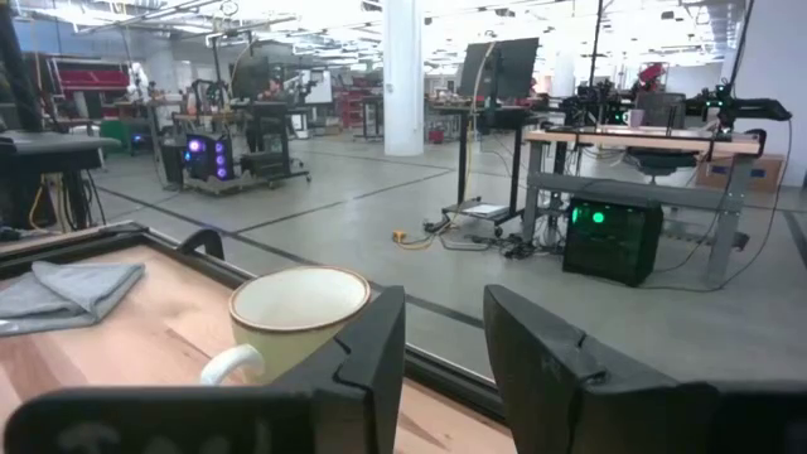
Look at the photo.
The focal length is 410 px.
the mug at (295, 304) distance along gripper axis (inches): 6
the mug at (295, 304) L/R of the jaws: left
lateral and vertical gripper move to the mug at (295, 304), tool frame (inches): 4 left and 4 down
